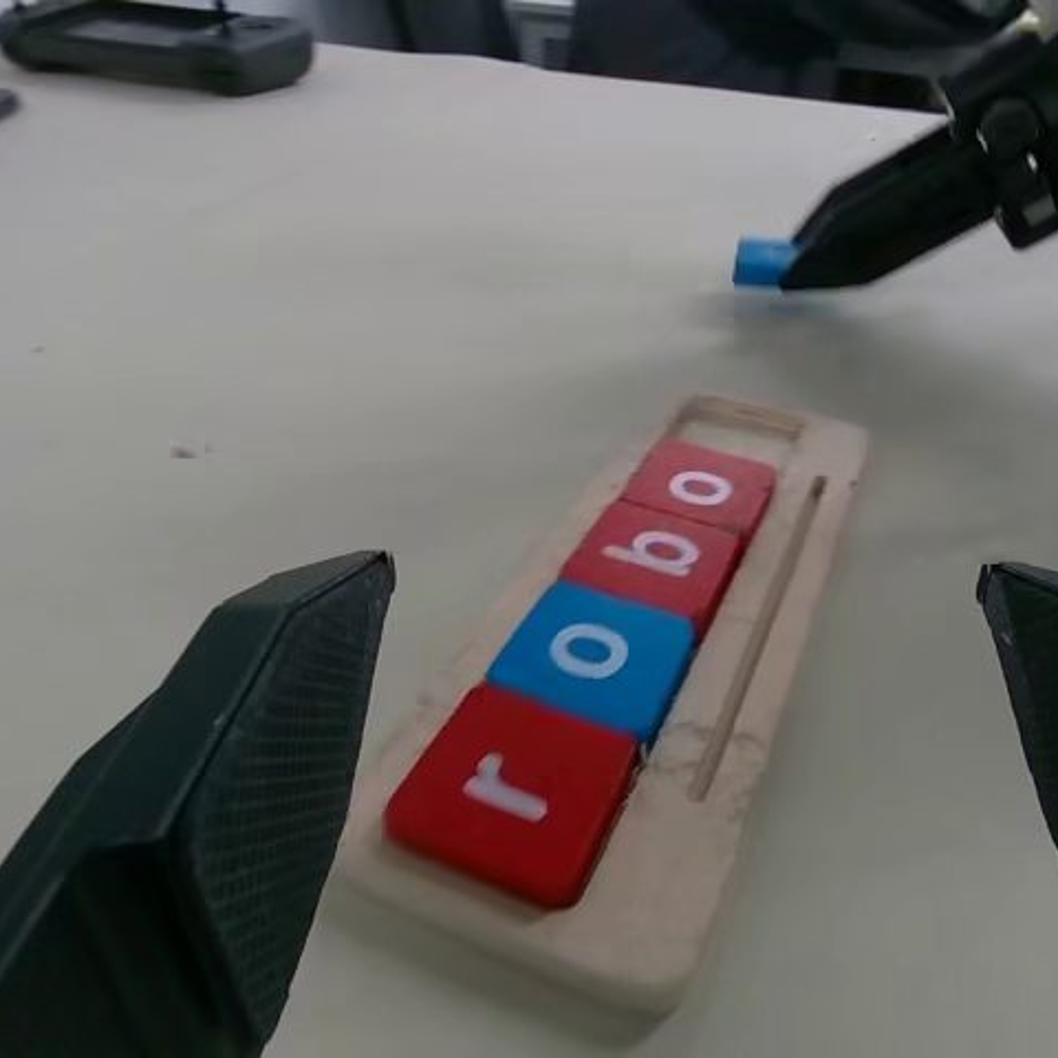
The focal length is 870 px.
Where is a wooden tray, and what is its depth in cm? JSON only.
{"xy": [631, 942], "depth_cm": 11.5}
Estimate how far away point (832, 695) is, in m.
0.161
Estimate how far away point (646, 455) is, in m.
0.213
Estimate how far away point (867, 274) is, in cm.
28.9
